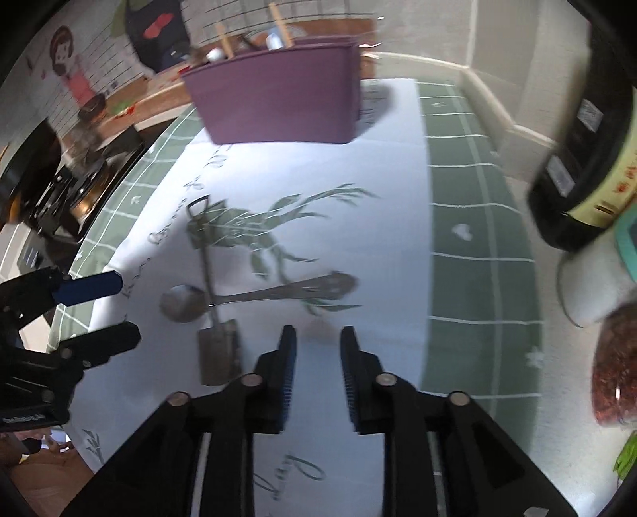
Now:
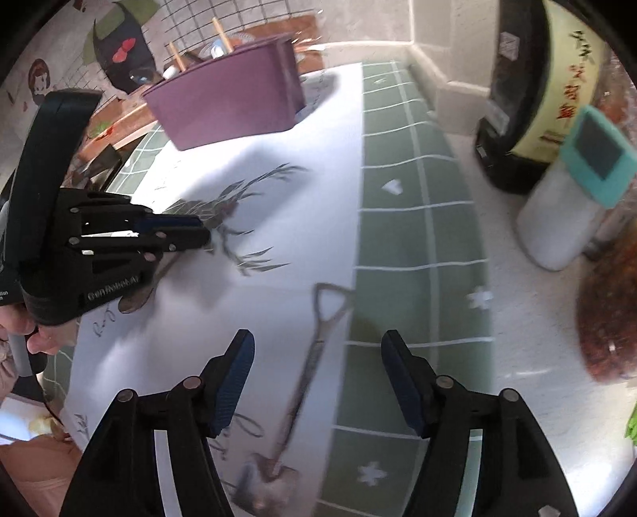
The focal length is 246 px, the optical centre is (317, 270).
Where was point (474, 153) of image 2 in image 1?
[528, 201]
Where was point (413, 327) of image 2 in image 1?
[478, 379]
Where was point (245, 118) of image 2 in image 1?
[300, 122]
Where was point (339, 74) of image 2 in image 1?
[394, 88]
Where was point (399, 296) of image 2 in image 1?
[467, 350]
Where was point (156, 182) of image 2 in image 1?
[186, 177]
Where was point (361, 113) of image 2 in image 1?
[424, 138]
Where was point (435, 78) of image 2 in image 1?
[500, 117]
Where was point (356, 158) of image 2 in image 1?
[424, 191]
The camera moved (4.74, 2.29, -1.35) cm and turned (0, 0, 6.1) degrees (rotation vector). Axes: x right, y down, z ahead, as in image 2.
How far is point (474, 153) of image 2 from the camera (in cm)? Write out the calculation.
Same point in image 1: (528, 201)
Lens distortion: too large to triangulate
Depth ≈ 18.3 cm
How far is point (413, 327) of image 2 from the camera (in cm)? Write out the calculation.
Same point in image 1: (478, 379)
Lens distortion: too large to triangulate
Depth ≈ 12.3 cm
